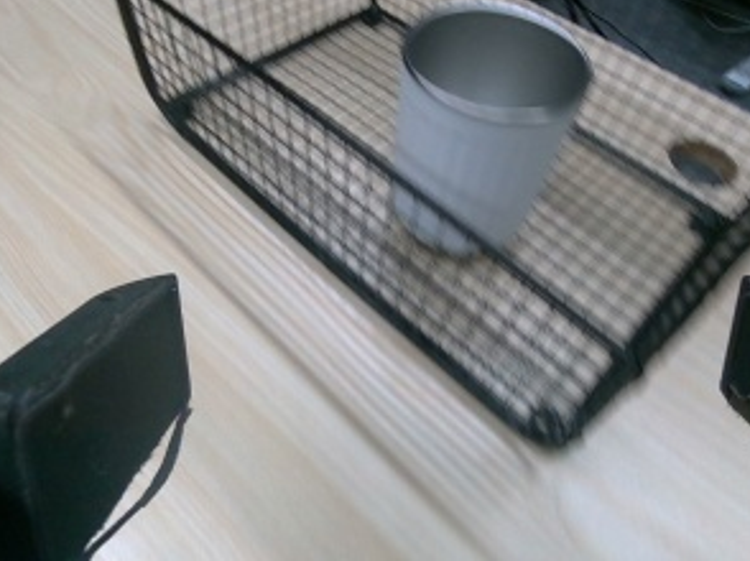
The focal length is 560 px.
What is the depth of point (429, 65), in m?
0.26
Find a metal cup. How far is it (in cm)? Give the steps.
Location: (485, 123)
Endpoints: (402, 76), (557, 148)
Size in the image = √((557 - 402)² + (148 - 76)²) = 171 px
Actual size ≈ 7.5 cm
Distance from the camera = focal length × actual size / size in the image = 560 × 7.5 / 171 = 24.6 cm
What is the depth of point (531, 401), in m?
0.27
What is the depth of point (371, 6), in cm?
45.3
